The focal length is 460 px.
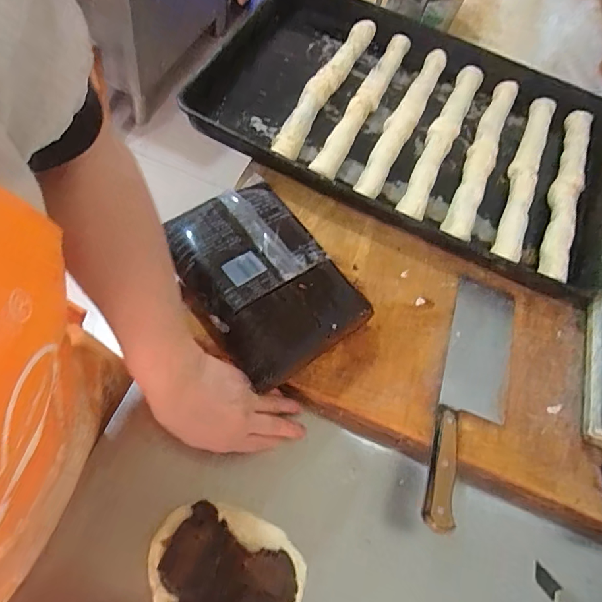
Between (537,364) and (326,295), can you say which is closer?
(326,295)

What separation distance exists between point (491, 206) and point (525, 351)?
0.211 meters

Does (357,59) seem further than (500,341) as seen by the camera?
Yes

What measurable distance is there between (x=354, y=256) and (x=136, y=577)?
1.397ft

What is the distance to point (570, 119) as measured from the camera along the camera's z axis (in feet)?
2.573

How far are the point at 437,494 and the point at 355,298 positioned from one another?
0.672 feet

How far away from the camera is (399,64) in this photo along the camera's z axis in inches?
32.73

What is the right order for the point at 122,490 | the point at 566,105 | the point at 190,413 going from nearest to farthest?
the point at 190,413 < the point at 122,490 < the point at 566,105

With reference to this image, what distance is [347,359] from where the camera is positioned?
51.8cm

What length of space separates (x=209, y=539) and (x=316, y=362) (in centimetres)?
20.3

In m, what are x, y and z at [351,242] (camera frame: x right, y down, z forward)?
(0.065, -0.078, 0.604)

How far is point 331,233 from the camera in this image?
60.4 cm

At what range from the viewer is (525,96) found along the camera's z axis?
799 millimetres

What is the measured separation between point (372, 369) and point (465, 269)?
0.198 meters

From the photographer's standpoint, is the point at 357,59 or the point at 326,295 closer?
the point at 326,295

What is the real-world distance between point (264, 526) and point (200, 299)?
0.763 feet

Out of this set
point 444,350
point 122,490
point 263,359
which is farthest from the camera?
point 444,350

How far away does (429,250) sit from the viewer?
61.3 centimetres

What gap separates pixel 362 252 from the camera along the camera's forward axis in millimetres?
594

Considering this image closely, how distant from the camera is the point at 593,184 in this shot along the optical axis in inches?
26.32

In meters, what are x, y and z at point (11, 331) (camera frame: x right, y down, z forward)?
(-0.140, 0.015, 0.211)

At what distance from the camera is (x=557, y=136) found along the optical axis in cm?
78.4

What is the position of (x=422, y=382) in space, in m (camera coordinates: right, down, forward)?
(0.133, 0.090, 0.522)
